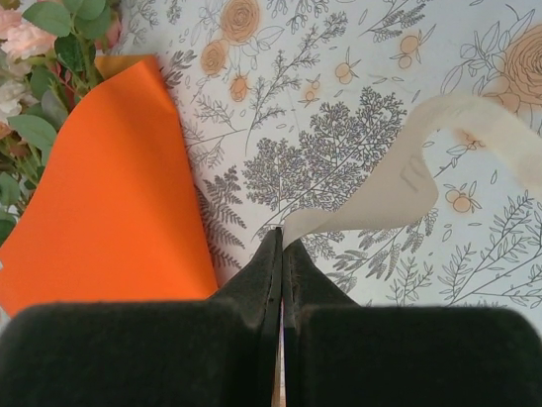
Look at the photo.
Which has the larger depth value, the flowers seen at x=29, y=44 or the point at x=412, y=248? the flowers seen at x=29, y=44
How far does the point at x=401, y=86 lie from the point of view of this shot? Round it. 25 centimeters
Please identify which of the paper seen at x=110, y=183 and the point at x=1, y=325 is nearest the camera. the paper seen at x=110, y=183
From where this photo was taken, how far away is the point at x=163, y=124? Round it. 34 centimeters
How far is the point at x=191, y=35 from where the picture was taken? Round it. 34 centimeters
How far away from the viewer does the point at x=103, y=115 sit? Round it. 32 centimeters
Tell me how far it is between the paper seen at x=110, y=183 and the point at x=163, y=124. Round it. 7 centimeters
